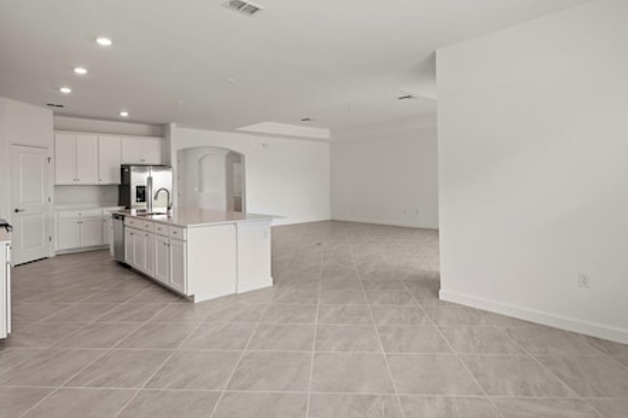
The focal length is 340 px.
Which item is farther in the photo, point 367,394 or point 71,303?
point 71,303

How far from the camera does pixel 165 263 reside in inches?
162

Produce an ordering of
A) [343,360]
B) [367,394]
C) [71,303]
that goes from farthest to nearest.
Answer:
[71,303] > [343,360] > [367,394]

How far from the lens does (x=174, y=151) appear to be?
7761mm

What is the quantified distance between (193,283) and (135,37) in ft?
8.41

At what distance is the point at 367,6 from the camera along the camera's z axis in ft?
8.85

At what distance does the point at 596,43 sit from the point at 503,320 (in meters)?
2.48

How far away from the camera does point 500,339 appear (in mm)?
2912

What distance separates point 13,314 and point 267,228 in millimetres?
2710

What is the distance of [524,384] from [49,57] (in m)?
5.27

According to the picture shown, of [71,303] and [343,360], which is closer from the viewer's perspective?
[343,360]

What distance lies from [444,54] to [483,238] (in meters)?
1.96

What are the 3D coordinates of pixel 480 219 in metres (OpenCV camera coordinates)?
(1.67, 0.09, 3.49)

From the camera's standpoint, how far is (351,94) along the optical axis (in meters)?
5.69

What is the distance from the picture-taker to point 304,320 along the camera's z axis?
3.33 metres

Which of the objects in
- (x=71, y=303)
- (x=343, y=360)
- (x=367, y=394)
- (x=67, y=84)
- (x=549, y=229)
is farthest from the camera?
(x=67, y=84)

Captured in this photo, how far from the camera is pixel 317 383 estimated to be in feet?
7.54

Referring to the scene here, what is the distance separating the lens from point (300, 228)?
9.77 metres

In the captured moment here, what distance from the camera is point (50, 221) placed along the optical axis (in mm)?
6181

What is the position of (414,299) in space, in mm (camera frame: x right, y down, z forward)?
(1101, 974, 3883)

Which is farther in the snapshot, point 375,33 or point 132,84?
point 132,84

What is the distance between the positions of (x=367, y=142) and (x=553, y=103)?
7396 mm

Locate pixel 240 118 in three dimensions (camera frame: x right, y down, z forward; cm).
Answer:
(-159, -198, 733)
